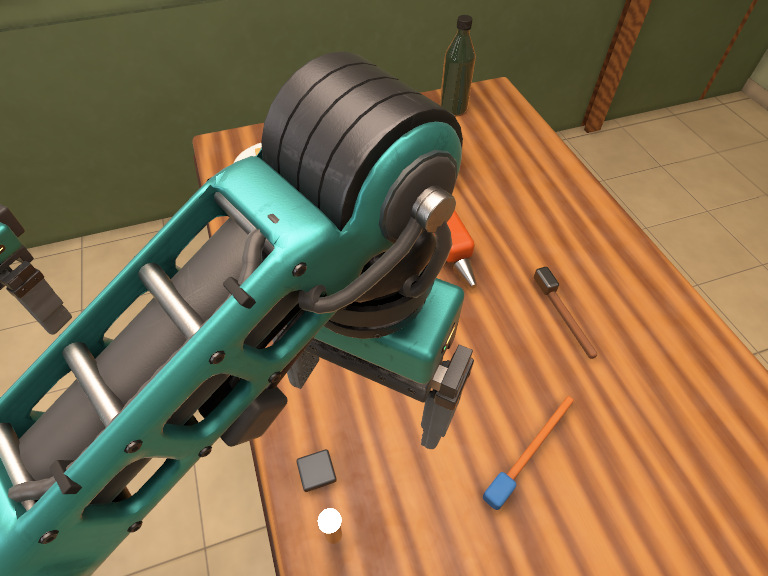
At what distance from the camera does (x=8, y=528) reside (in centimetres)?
16.6

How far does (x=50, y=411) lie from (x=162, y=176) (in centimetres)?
214.6

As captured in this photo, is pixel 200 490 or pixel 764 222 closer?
pixel 200 490

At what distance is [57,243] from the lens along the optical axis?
7.188 feet

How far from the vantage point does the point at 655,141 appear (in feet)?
8.700

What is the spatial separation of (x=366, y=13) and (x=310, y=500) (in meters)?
1.741

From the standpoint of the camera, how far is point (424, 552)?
2.257 ft

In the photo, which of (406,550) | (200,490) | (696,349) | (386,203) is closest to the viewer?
(386,203)

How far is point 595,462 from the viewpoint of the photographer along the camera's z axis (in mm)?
763

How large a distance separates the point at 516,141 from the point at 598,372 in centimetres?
60.6

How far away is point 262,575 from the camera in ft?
4.752

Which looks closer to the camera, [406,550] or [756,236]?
[406,550]

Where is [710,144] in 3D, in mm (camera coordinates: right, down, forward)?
(1649, -725, 2641)

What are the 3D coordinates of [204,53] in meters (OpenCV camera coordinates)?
(-0.622, -0.813, 1.812)

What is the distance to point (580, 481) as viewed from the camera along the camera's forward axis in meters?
0.746

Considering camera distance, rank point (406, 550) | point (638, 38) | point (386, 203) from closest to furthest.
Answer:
point (386, 203) → point (406, 550) → point (638, 38)

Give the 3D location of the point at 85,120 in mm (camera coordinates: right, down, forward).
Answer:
(-1057, -593, 1851)

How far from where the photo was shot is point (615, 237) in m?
1.037

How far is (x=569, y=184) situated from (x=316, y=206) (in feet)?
3.458

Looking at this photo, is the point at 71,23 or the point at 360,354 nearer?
the point at 360,354

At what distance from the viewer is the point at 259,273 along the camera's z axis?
0.170 meters

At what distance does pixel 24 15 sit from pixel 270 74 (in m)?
0.759

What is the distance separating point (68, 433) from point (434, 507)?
62.4 cm
